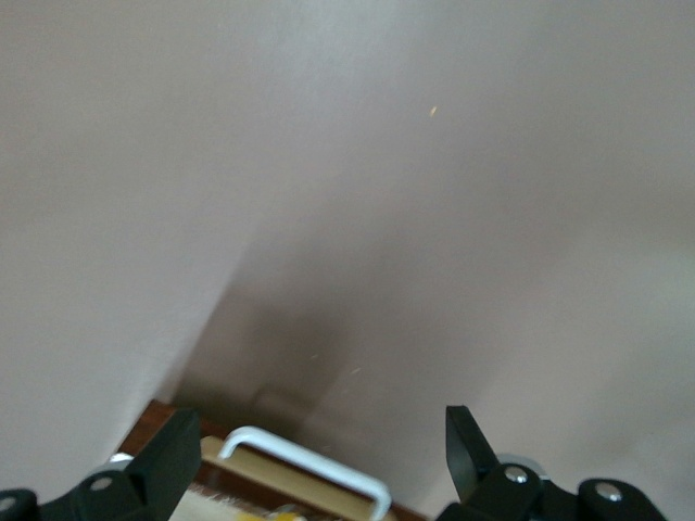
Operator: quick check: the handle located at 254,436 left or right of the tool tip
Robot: It's left for the handle located at 254,436.
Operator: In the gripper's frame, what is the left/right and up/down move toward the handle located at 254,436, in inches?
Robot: Move the gripper 2.8 inches left and 4.6 inches down.
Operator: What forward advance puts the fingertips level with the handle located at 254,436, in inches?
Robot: Looks like 7.6 inches.
